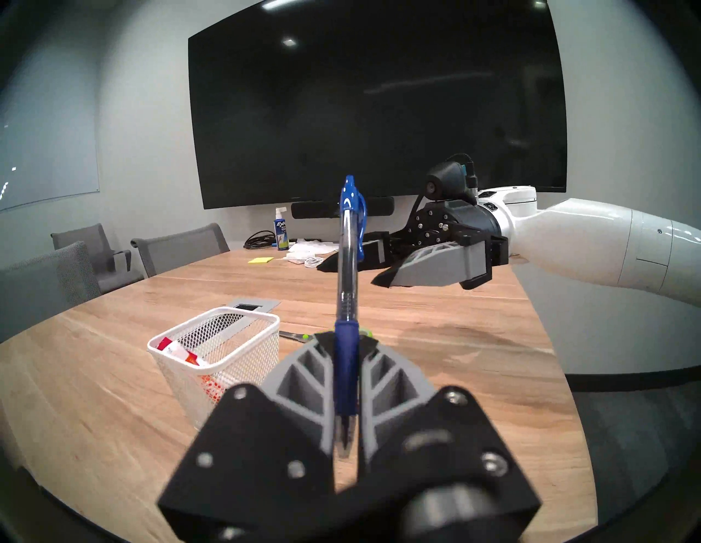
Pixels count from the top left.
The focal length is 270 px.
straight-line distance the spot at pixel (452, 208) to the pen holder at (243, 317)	24 centimetres
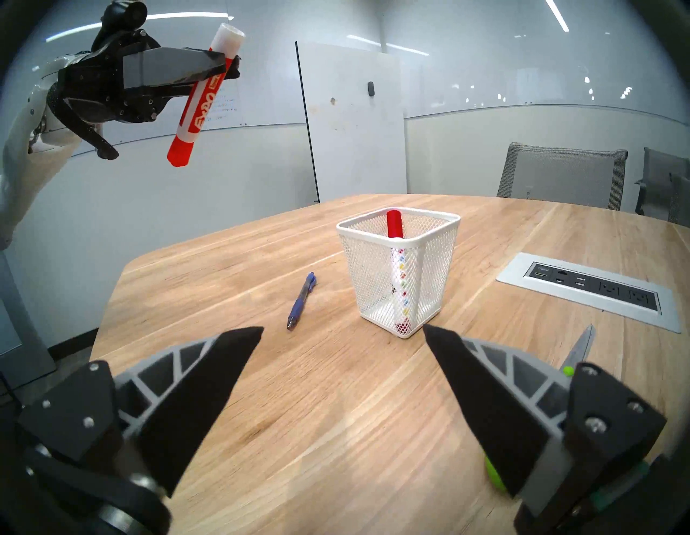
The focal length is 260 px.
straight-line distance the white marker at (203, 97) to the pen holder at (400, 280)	20 centimetres
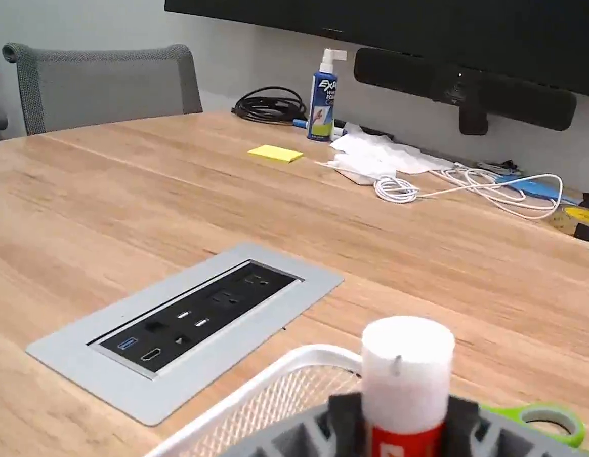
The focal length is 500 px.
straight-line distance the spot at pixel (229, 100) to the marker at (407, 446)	141 centimetres
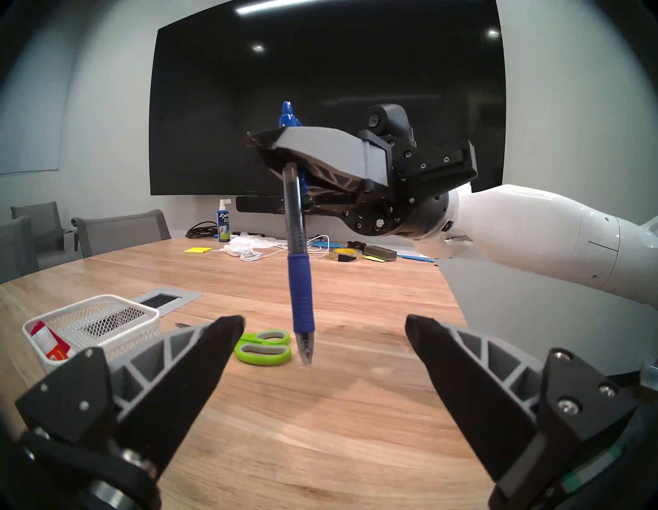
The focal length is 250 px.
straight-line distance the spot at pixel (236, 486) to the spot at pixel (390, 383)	19 centimetres
